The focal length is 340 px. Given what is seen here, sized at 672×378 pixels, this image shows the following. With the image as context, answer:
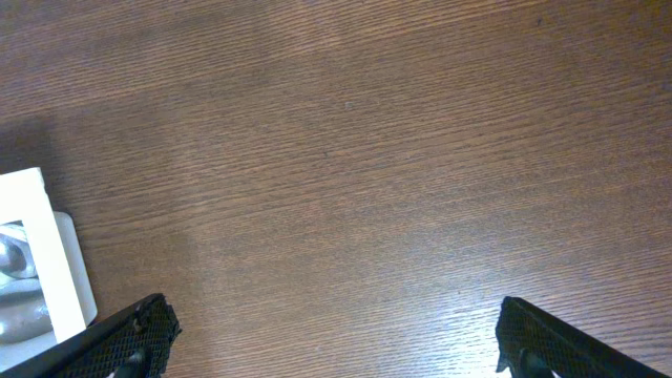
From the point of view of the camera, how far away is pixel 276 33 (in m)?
0.259

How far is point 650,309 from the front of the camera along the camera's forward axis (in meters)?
0.239

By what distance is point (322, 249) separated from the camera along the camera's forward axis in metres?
0.255

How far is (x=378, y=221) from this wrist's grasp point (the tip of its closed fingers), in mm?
162

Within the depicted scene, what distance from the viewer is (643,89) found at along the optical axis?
242 mm

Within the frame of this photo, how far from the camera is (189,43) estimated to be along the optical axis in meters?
0.263

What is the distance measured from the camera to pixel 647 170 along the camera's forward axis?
0.241 meters

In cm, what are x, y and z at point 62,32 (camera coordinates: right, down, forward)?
(-21.7, -12.5, 27.0)

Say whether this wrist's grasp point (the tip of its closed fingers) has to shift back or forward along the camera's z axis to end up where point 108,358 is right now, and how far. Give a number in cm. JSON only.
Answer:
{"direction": "back", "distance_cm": 2.6}

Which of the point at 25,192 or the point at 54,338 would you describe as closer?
the point at 25,192

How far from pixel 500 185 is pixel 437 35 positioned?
12.0cm

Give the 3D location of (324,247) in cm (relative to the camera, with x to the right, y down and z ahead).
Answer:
(-0.6, 4.4, 25.5)

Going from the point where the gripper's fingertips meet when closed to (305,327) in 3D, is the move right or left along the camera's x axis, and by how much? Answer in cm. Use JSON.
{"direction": "left", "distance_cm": 2.1}

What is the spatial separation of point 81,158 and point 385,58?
0.822 ft

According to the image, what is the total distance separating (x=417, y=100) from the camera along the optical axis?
252 mm

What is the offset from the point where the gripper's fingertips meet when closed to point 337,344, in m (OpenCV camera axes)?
(0.004, 0.082, 0.158)

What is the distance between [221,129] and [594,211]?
11.08 inches

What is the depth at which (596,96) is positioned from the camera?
244mm

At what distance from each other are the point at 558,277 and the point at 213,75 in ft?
0.974

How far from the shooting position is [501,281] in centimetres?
24.6

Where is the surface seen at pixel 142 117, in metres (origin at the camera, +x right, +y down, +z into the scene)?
(-0.149, -0.055, 0.265)

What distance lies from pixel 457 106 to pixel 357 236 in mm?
121

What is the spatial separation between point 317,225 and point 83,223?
0.611 feet
